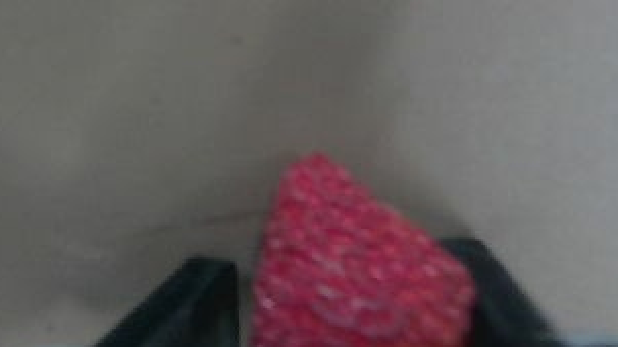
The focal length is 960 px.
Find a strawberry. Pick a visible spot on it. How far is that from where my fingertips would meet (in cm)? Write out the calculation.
Where the fingertips would meet: pixel (331, 294), depth ~ 15.9 cm
Strawberry: pixel (362, 301), depth ~ 11.6 cm
Forward = object depth - fingertip depth = 11.6 - 15.9 = -4.3 cm
Right of the fingertips ~ 0.1 cm
Down from the fingertips ~ -1.0 cm
Distance = sqrt(forward**2 + right**2 + down**2) = sqrt((-4.3)**2 + 0.1**2 + (-1.0)**2) = 4.4 cm
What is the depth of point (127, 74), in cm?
12.4
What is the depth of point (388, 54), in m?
0.129
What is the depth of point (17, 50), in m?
0.120
